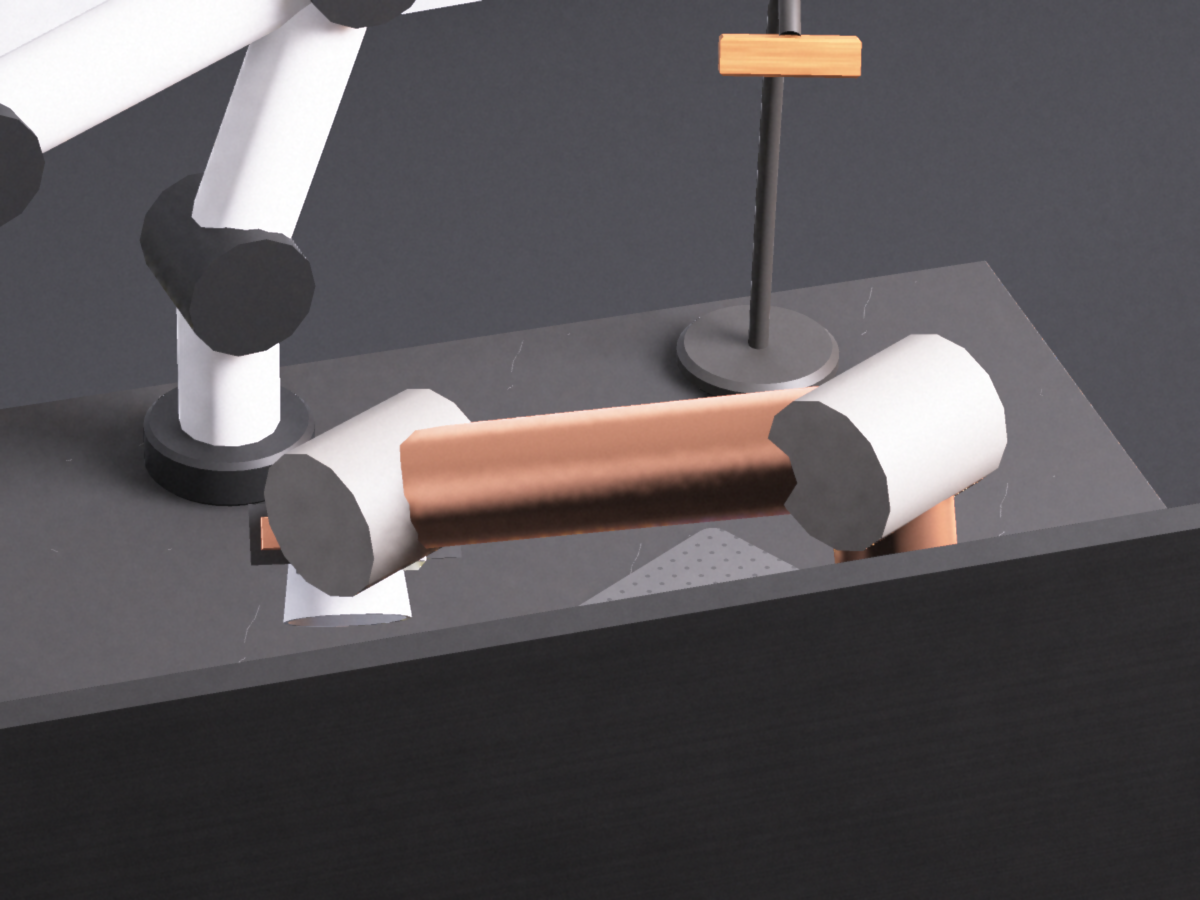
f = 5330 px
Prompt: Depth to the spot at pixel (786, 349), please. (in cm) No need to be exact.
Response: Approximately 372cm.

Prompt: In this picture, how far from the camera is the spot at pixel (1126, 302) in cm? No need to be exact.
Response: Approximately 550cm.

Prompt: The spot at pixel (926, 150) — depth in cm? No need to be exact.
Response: Approximately 575cm.

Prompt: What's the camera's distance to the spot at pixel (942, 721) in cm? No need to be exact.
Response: Approximately 260cm.

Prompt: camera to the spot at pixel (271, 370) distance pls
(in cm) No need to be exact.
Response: Approximately 356cm.

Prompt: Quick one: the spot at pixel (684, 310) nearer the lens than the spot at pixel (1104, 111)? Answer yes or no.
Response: Yes.

